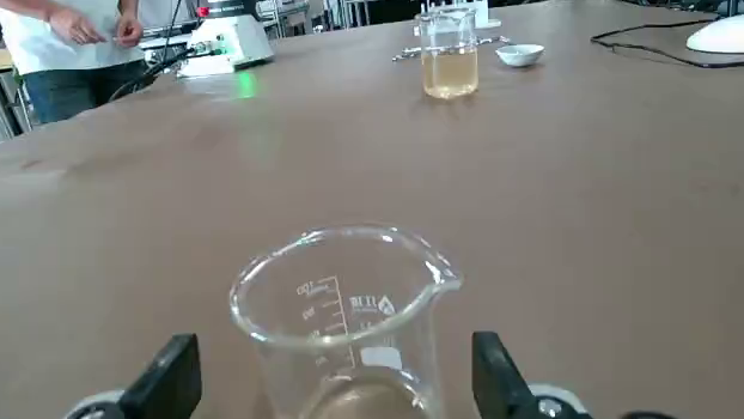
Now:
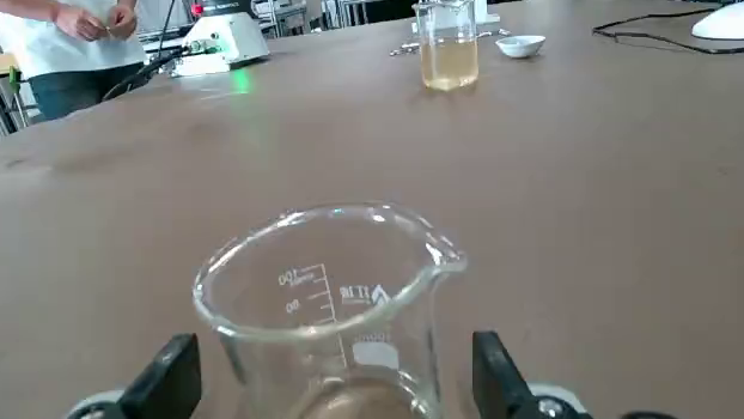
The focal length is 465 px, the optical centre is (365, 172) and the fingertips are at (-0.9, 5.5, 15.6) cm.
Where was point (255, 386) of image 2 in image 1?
[278, 383]
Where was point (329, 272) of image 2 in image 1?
[341, 284]
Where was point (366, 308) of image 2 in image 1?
[374, 317]
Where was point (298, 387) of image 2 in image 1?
[312, 384]
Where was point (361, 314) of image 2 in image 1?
[370, 325]
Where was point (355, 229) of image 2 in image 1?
[366, 248]
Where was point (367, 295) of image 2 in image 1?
[374, 304]
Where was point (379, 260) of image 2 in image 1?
[386, 275]
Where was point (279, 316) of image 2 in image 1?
[297, 322]
